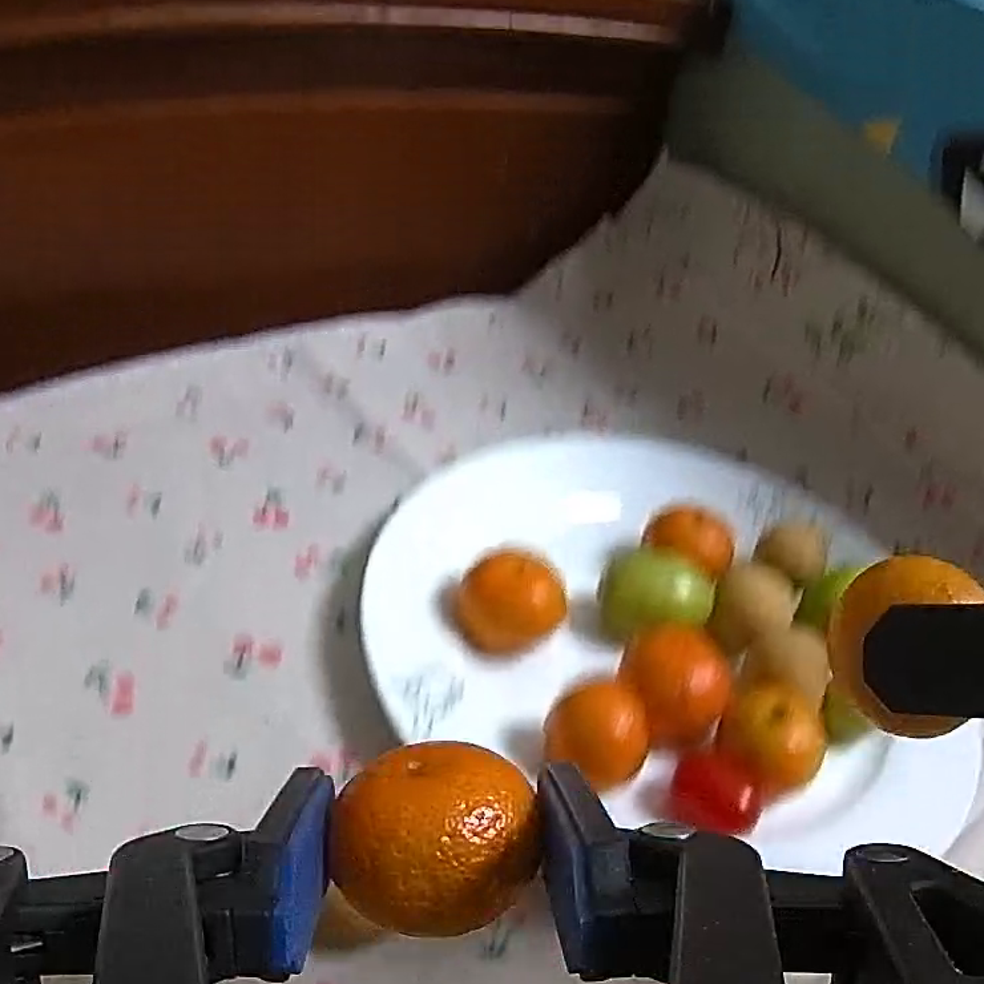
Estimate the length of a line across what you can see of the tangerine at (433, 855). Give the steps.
Real size ≈ 2.8 cm
Opposite edges: (433, 742), (433, 938)
Apparent size = 938 - 742 = 196 px
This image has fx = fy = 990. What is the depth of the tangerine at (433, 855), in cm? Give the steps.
Depth = focal length * real size / apparent size = 990 * 2.8 / 196 = 14.1 cm
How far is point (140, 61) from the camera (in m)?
0.33
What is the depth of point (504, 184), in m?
0.45
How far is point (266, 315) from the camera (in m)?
0.44
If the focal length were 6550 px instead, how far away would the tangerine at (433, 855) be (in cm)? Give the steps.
Depth = focal length * real size / apparent size = 6550 * 2.8 / 196 = 93.6 cm
